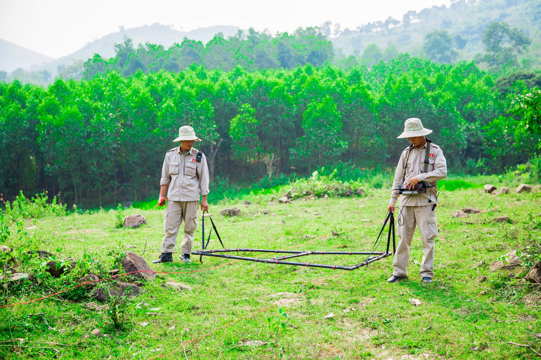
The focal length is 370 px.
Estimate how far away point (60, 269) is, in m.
4.33
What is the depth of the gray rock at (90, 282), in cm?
418.4
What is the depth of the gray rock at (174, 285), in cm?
467.2
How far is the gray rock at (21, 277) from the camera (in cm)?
401.6
